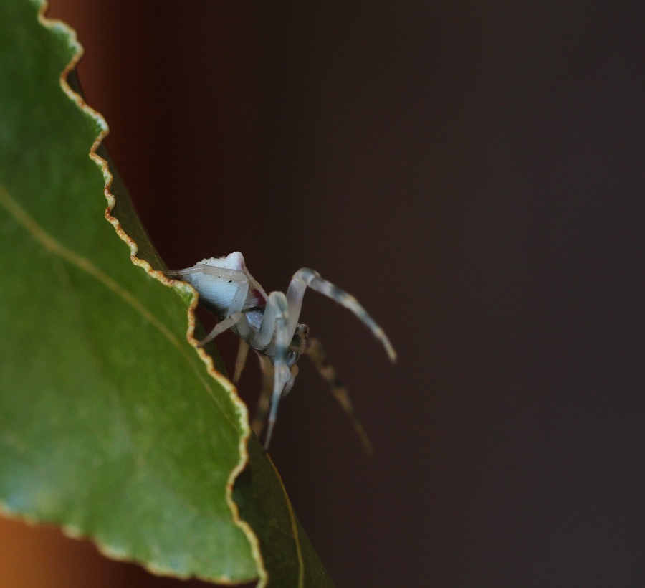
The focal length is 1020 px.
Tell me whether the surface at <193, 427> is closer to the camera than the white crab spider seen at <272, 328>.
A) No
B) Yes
B) Yes
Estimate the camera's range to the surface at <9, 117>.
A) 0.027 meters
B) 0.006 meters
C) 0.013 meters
A) 0.027 meters
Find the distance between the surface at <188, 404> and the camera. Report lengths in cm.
2.8 centimeters
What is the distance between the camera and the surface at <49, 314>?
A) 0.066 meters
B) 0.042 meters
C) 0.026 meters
C) 0.026 meters
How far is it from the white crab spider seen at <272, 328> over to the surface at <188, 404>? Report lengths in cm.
2.1 centimeters
